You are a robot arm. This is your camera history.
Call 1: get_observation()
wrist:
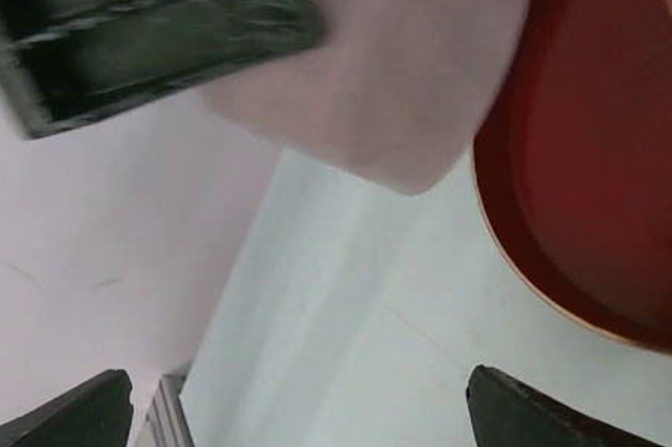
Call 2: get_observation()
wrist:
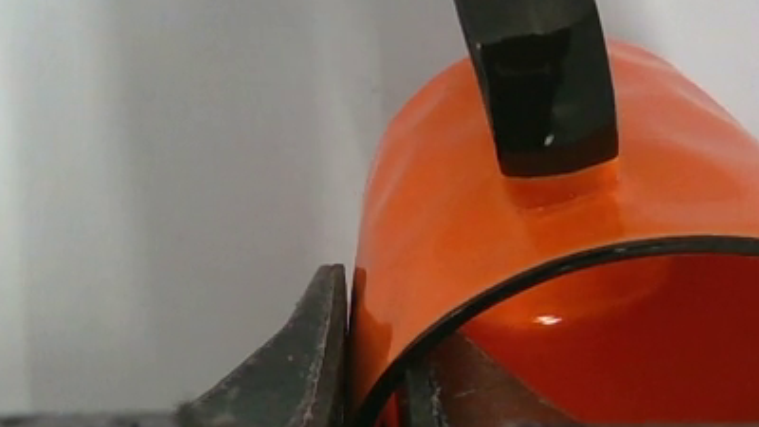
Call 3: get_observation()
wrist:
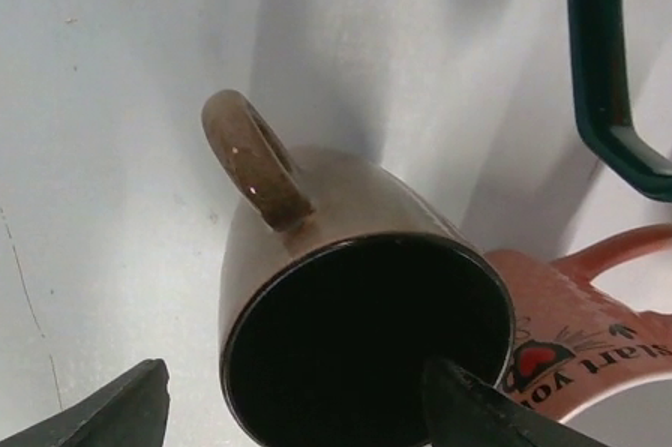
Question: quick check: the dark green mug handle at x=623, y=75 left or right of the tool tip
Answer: right

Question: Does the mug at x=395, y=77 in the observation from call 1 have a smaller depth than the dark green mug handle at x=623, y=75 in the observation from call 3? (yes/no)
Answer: no

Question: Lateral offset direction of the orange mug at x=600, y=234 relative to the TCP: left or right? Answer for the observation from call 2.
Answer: right

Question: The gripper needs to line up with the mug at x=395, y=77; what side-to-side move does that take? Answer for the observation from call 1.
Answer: right 3.1cm

